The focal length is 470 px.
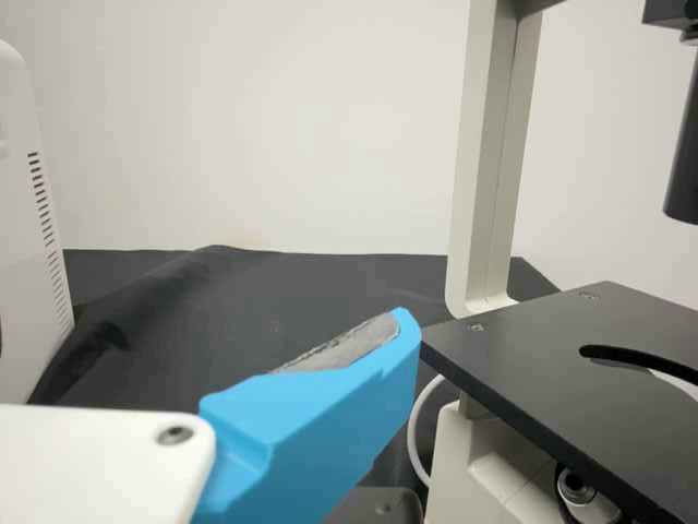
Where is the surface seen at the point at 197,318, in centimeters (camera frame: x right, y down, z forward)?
(-27.9, 10.6, 87.6)

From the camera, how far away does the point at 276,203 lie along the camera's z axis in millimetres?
1230

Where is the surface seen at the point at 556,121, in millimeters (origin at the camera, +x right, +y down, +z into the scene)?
(465, -313, 1076)

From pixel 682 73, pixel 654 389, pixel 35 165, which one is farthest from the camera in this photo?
pixel 682 73

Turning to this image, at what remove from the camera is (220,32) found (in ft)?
3.621

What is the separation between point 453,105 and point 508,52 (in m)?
0.858

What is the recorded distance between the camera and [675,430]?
21.2 centimetres

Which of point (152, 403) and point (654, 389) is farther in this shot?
point (152, 403)

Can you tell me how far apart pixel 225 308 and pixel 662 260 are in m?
1.017

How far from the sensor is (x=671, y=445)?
0.202m

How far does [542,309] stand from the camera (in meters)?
0.345

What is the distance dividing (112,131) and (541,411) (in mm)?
1263

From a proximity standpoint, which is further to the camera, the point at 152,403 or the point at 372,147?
the point at 372,147

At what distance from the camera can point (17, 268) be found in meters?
0.527

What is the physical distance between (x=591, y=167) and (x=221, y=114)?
0.880 m

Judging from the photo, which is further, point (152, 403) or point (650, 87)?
point (650, 87)

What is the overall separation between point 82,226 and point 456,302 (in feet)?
4.104

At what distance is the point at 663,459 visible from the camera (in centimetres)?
19.4

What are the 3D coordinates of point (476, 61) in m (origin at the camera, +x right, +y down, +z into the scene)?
(0.081, -0.127, 0.306)

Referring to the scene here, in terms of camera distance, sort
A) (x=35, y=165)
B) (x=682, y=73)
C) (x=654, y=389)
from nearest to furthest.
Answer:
1. (x=654, y=389)
2. (x=35, y=165)
3. (x=682, y=73)

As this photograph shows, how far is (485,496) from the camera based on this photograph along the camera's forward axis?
31.4 centimetres

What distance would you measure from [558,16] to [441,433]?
987 millimetres

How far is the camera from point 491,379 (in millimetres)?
251
